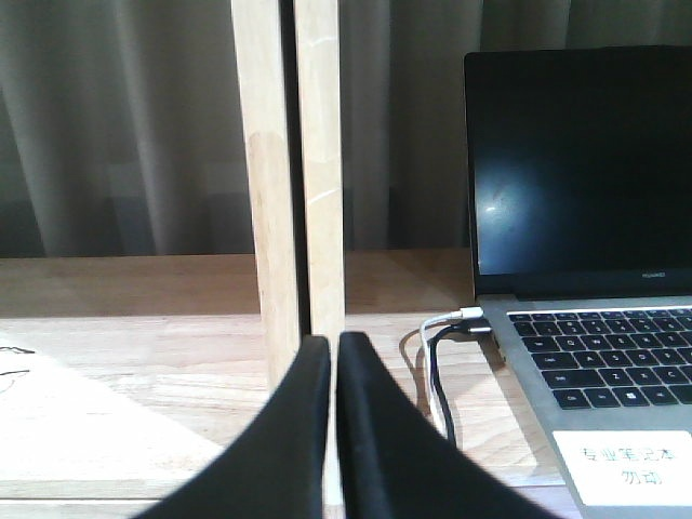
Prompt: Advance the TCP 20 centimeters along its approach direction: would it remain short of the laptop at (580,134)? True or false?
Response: true

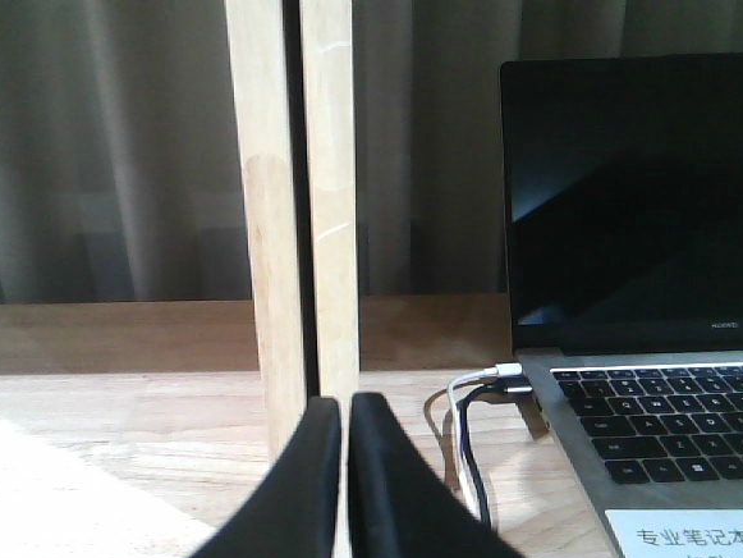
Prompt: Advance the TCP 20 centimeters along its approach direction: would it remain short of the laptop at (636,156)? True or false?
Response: true

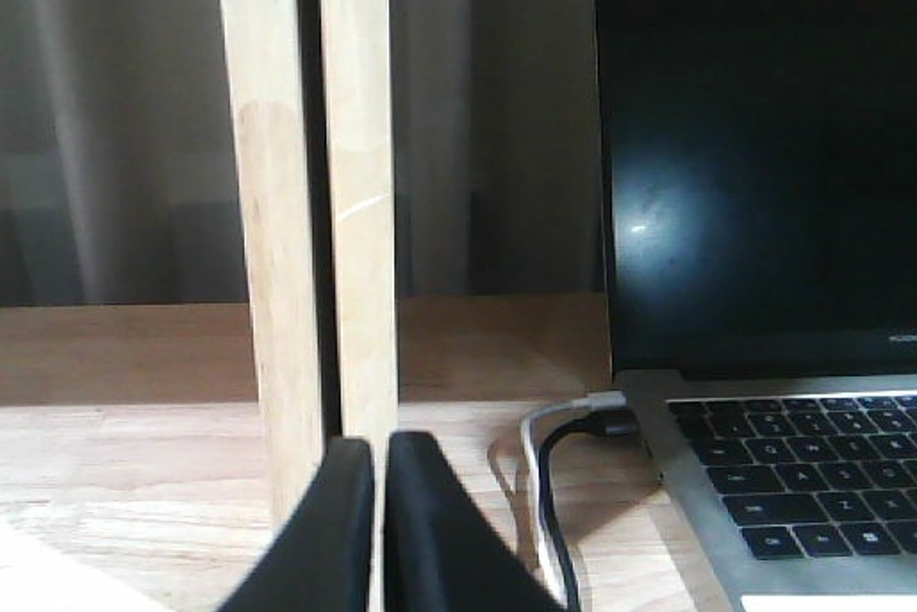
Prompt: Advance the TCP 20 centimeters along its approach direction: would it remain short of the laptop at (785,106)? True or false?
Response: true

